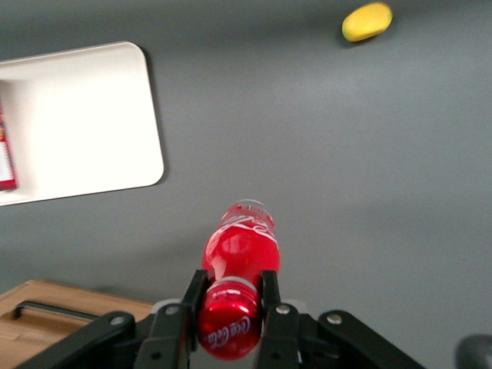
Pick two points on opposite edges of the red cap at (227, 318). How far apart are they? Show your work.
True span ≈ 2.5 cm
Opposite edges: (198, 318), (260, 318)
Span in pixels = 260 - 198 = 62 px
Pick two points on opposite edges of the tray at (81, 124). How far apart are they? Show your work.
True span ≈ 29.5 cm
Opposite edges: (7, 131), (154, 111)
Span in pixels = sqrt((154 - 7)^2 + (131 - 111)^2) = 148 px
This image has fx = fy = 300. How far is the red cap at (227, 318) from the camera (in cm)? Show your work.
Distance = focal length * true span / span in pixels = 300 * 2.5 / 62 = 12.1 cm
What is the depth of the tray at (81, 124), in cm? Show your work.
Distance = focal length * true span / span in pixels = 300 * 29.5 / 148 = 59.8 cm
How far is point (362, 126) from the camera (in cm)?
55.3
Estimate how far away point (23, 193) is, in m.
0.588
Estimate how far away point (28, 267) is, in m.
0.610
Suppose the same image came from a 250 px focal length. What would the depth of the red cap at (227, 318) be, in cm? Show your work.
Distance = focal length * true span / span in pixels = 250 * 2.5 / 62 = 10.1 cm
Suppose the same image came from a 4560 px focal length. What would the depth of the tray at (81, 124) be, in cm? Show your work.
Distance = focal length * true span / span in pixels = 4560 * 29.5 / 148 = 908.9 cm
